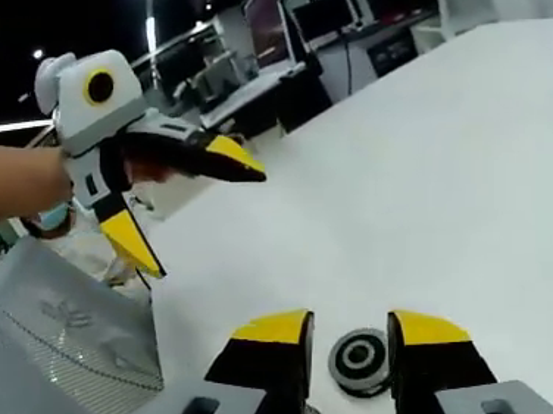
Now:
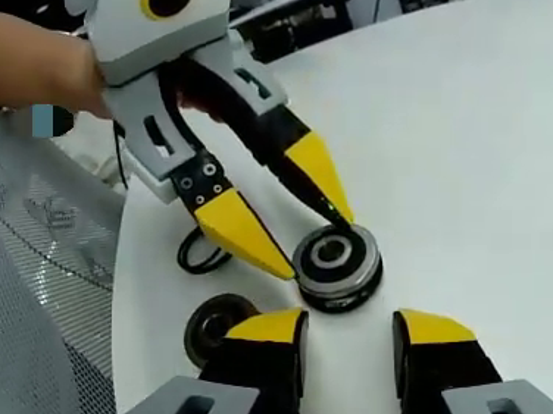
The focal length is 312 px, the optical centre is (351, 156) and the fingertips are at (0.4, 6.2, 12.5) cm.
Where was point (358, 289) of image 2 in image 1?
[382, 380]
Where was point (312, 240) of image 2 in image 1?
[342, 345]
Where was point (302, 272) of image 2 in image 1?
[336, 370]
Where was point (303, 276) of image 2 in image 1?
[337, 373]
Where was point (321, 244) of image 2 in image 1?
[349, 349]
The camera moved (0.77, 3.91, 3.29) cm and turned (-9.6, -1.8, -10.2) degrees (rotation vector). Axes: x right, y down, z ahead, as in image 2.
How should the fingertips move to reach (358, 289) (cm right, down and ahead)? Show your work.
Match in image 1: (382, 380)
Lens distortion: too large to triangulate
Estimated depth ~ 12.6 cm
Right of the camera ~ 0.3 cm
Down from the camera ~ 5.7 cm
From the fingertips = (right, down, depth) - fingertips = (0.3, 5.7, 12.6) - (0.4, 6.2, 12.5) = (-0.1, -0.5, 0.1) cm
Between the fingers? yes
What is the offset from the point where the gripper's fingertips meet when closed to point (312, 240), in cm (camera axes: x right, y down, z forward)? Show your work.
Match in image 1: (342, 345)
Lens distortion: too large to triangulate
Estimated depth ~ 14.7 cm
Right of the camera = (x - centre x) * depth / focal length = (312 - 351) * 14.7 / 312 = -1.8 cm
Down from the camera = (y - centre y) * depth / focal length = (240 - 156) * 14.7 / 312 = 4.0 cm
From the fingertips = (right, down, depth) - fingertips = (-1.8, 4.0, 14.7) - (0.4, 6.2, 12.5) = (-2.2, -2.2, 2.2) cm
Between the fingers? no
